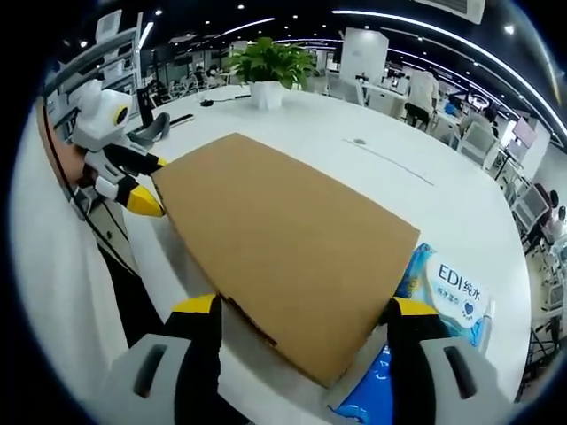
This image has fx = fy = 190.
Tell me how far into the scene the point at x=341, y=81 sits, measured from the camera. Use meters. Leave out the unit. Answer: 0.985
I'd like the distance from the camera to the point at x=423, y=122. Use meters. Leave out the unit. Answer: 1.946
What's the camera's distance to the point at x=180, y=269? Use meters. Leave out the unit. Answer: 0.203
Hey, which is nearer the camera, the point at x=446, y=138 or the point at x=330, y=206? Answer: point at x=330, y=206
Which is nearer in depth, the point at x=316, y=365 or the point at x=263, y=284? Answer: point at x=316, y=365
